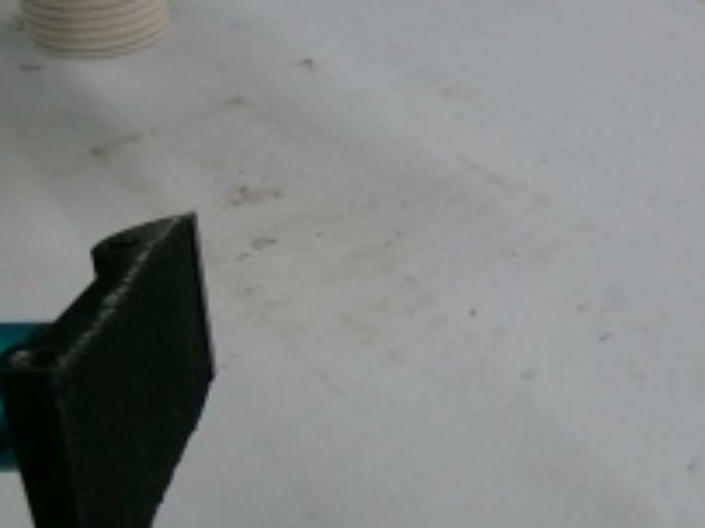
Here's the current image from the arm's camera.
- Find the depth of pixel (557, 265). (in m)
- Around 0.272 m.
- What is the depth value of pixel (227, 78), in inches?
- Estimated at 15.1 in.
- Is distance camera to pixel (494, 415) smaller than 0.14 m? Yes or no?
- No
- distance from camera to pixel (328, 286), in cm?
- Approximately 26.6 cm.
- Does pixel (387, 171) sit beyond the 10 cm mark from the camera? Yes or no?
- Yes
